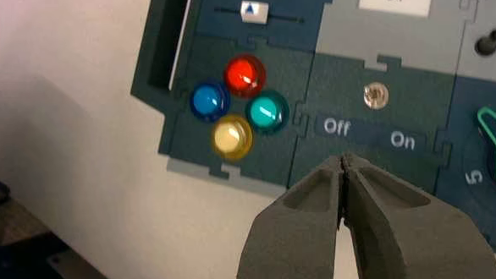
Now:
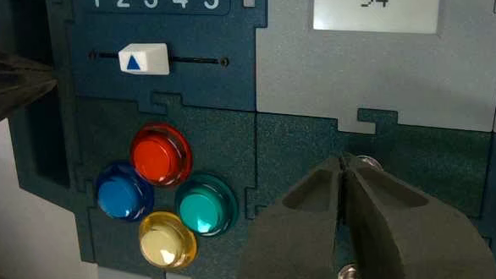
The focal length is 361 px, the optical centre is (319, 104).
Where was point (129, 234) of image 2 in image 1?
[203, 132]
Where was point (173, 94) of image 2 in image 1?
[263, 37]
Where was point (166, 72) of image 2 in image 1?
[264, 21]
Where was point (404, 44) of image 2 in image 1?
[409, 20]
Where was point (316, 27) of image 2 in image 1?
[360, 7]
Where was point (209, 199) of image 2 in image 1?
[271, 105]
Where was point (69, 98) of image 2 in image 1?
[190, 35]
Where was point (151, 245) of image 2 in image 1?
[221, 137]
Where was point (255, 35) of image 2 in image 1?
[323, 7]
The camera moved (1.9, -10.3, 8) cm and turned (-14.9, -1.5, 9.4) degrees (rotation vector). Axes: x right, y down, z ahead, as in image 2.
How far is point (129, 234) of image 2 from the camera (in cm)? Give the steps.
Same point in image 1: (203, 132)
Lens distortion: small
Corrected for the turn = (203, 132) rotated by (14.9, 1.5, -9.4) degrees = (211, 56)
Parallax in y = 56 - 234 = -178 px
Pixels from centre = 56 - 104 = -48 px
Depth = (focal length * move down - pixels from centre * move ahead) / parallax = (361 * (-10.3) - (-48) * 8) / (-178) = (-3718.3 - (-384)) / (-178) = -3334.3 / (-178) = 18.7 cm
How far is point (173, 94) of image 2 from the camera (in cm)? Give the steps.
Same point in image 1: (263, 37)
Lens distortion: small
Corrected for the turn = (263, 37) rotated by (14.9, 1.5, -9.4) degrees = (249, -56)
Parallax in y = -56 - 94 = -150 px
Pixels from centre = -56 - 104 = -160 px
Depth = (focal length * move down - pixels from centre * move ahead) / parallax = (361 * (-10.3) - (-160) * 8) / (-150) = (-3718.3 - (-1280)) / (-150) = -2438.3 / (-150) = 16.3 cm
